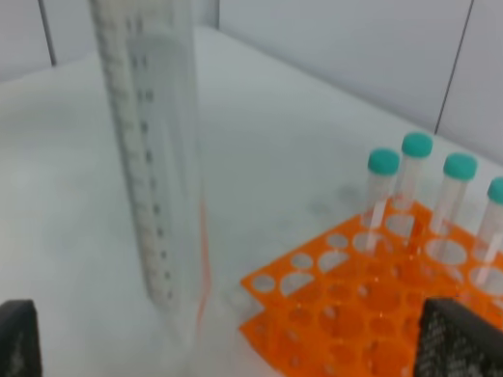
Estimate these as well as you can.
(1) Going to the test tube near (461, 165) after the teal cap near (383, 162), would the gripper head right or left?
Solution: right
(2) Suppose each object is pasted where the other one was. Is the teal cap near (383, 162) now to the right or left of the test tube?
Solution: right
